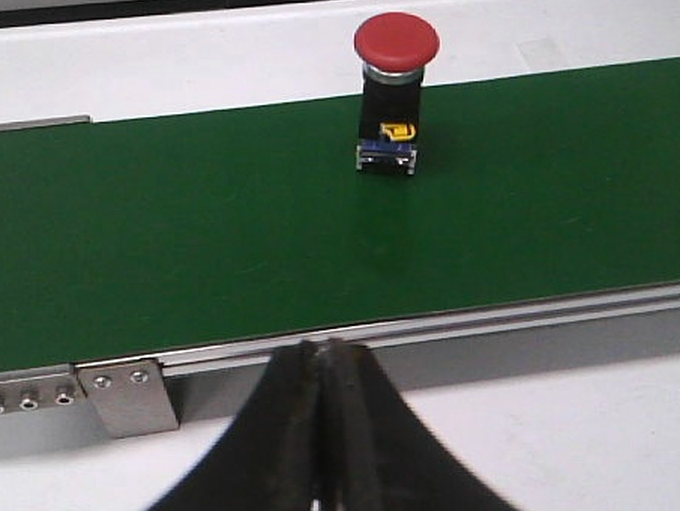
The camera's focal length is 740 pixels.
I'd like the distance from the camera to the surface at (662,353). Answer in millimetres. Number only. 398
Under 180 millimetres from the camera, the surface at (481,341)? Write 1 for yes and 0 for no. 0
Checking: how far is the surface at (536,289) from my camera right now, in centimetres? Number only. 33.6
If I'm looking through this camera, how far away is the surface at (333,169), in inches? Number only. 15.0
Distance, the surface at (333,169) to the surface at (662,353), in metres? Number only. 0.197
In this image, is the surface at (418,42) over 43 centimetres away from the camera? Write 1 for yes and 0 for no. 0
